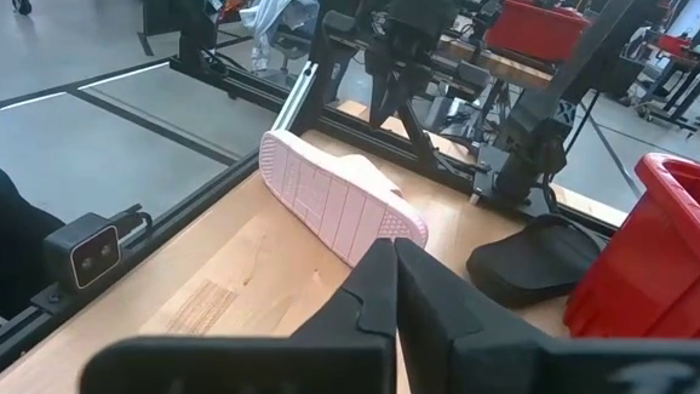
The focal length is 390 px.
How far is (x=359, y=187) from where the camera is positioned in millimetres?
394

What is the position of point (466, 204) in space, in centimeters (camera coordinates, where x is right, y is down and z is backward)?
(18.4, 1.1, -61.9)

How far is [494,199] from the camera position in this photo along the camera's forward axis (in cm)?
61.3

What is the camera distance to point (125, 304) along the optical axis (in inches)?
12.96

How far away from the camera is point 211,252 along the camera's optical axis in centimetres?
40.0

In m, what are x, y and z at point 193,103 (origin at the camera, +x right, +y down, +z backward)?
(-1.006, -0.598, -2.507)

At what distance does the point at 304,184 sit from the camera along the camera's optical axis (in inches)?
17.78

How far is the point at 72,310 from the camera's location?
312mm

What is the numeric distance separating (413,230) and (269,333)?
0.160m

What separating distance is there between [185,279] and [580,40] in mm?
563

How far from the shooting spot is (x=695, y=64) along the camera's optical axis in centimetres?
450.0

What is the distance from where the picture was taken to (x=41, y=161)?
1.724 metres

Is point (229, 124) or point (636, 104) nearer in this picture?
point (229, 124)

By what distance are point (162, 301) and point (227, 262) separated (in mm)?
71

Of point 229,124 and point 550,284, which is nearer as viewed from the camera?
point 550,284

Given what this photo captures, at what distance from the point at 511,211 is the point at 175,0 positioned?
2.148ft

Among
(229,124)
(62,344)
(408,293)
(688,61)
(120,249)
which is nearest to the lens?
(408,293)

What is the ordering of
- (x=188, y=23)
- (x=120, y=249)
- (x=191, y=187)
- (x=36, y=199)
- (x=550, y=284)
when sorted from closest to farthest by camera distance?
1. (x=120, y=249)
2. (x=550, y=284)
3. (x=188, y=23)
4. (x=36, y=199)
5. (x=191, y=187)

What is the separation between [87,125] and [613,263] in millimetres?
2354

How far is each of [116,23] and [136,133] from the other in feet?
5.996

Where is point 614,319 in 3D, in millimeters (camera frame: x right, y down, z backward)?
(254, 117, -374)

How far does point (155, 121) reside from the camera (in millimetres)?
2210

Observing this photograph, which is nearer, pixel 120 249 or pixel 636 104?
pixel 120 249
